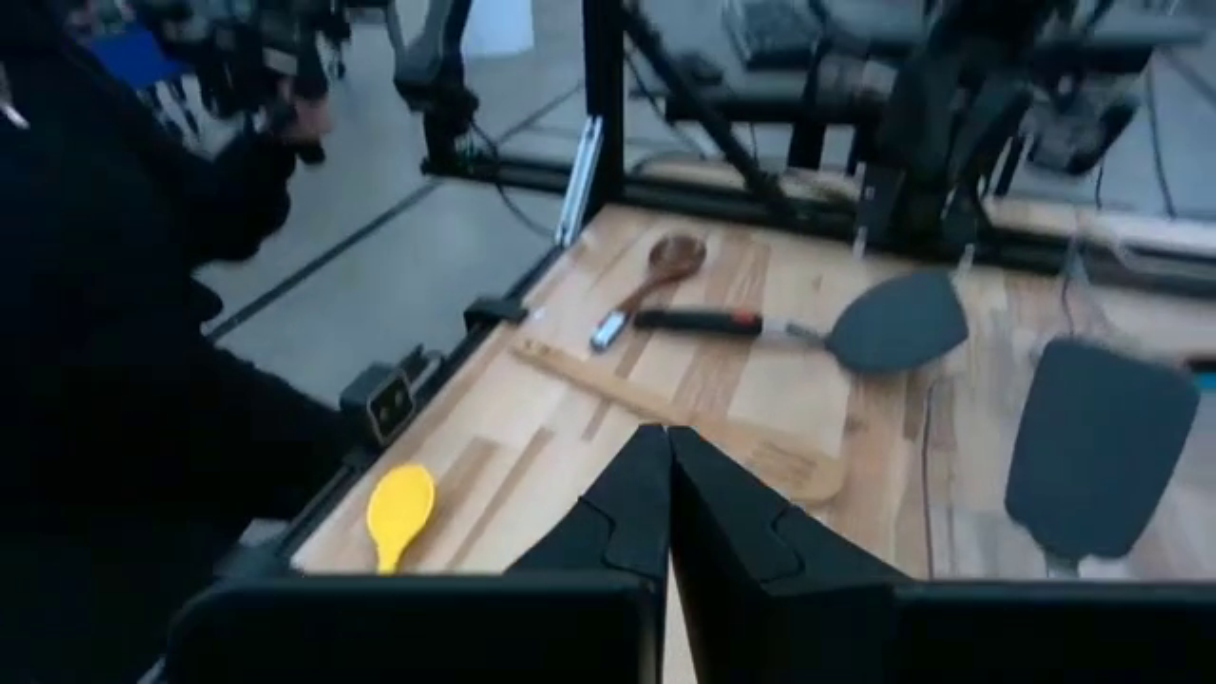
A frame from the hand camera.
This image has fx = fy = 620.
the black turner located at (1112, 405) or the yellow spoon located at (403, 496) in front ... black turner
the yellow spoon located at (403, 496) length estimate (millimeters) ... 64
